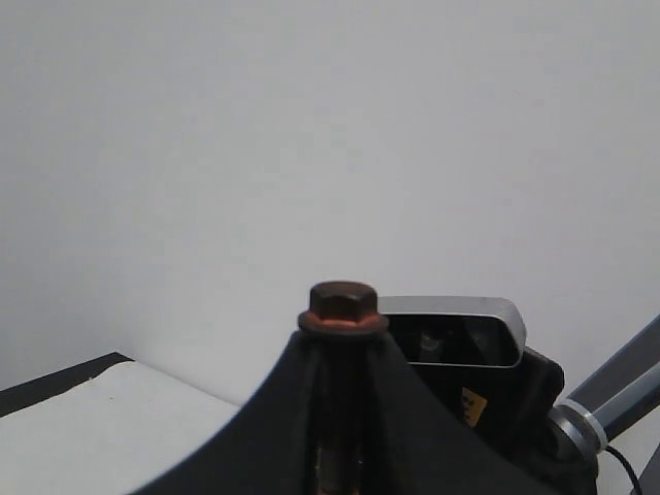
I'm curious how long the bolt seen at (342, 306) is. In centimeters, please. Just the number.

1.5

